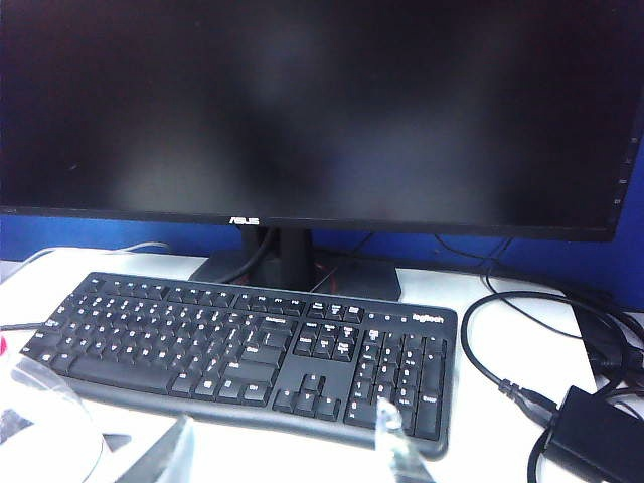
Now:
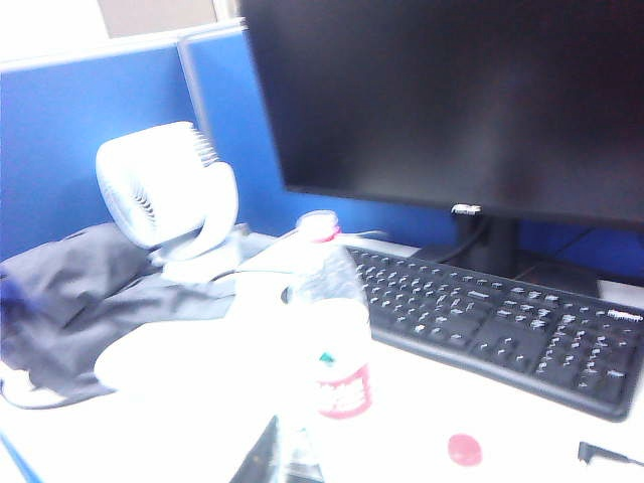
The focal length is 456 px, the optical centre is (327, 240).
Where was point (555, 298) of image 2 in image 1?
[357, 310]
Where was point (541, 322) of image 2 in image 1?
[346, 346]
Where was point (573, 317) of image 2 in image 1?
[377, 332]
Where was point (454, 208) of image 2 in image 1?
[232, 220]
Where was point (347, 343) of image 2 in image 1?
out of view
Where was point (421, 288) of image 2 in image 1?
[205, 324]
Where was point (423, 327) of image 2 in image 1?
[211, 383]
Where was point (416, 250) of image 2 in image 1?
[202, 261]
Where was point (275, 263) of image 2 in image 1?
[5, 311]
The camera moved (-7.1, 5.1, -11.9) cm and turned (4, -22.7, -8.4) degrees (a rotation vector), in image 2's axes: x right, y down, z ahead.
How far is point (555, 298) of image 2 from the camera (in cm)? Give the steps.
Match in image 1: (357, 310)
Lens distortion: small
Corrected for the turn = (357, 310) rotated by (-4, 22.7, 8.4) degrees = (540, 371)
Disparity in y = 371 − 298 = 73 px
Pixels from centre = 371 − 240 = 131 px
Depth = (focal length × move down − pixels from centre × move ahead) / disparity = (456 × 5.1 − 131 × (-11.9)) / 73 = (2325.6 − (-1558.9)) / 73 = 3884.5 / 73 = 53.2 cm
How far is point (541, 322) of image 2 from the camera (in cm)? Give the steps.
Match in image 1: (346, 346)
Lens distortion: small
Corrected for the turn = (346, 346) rotated by (-4, 22.7, 8.4) degrees = (521, 409)
Disparity in y = 409 − 322 = 87 px
Pixels from centre = 409 − 240 = 169 px
Depth = (focal length × move down − pixels from centre × move ahead) / disparity = (456 × 5.1 − 169 × (-11.9)) / 87 = (2325.6 − (-2011.1)) / 87 = 4336.7 / 87 = 49.8 cm
